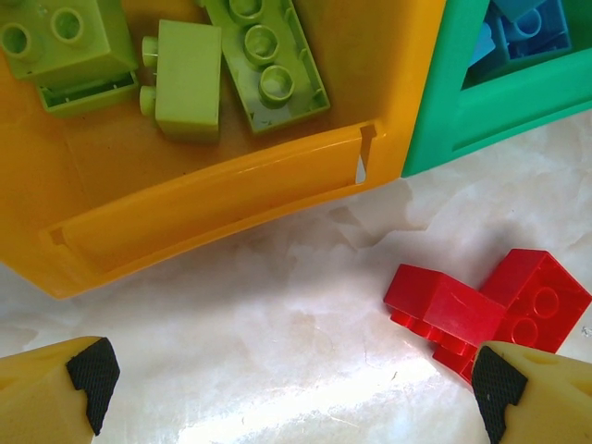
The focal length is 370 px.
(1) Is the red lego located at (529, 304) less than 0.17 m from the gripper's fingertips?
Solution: Yes.
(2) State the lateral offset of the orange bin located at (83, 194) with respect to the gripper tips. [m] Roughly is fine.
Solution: Left by 0.08 m.
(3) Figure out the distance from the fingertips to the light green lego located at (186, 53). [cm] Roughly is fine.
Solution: 10 cm.
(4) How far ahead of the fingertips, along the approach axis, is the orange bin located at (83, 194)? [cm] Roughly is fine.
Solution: 5 cm.
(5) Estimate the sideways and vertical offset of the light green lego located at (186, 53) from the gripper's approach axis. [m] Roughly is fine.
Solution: Left by 0.03 m, then up by 0.07 m.
